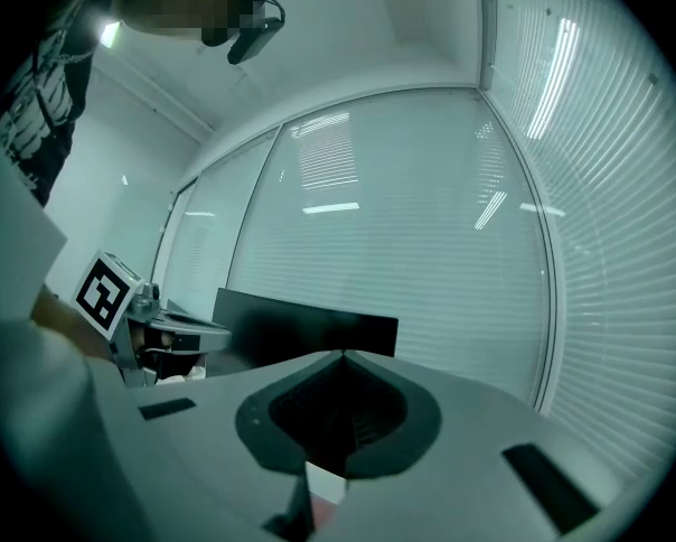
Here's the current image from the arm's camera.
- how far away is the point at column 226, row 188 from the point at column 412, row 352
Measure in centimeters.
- 146.3 cm
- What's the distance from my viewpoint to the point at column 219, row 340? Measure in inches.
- 6.5 in
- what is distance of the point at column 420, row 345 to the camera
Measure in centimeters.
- 40.4 cm
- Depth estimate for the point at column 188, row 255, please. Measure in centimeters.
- 107.7 cm
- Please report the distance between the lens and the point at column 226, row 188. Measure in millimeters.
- 1053 mm
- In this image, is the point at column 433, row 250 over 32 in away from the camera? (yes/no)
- no
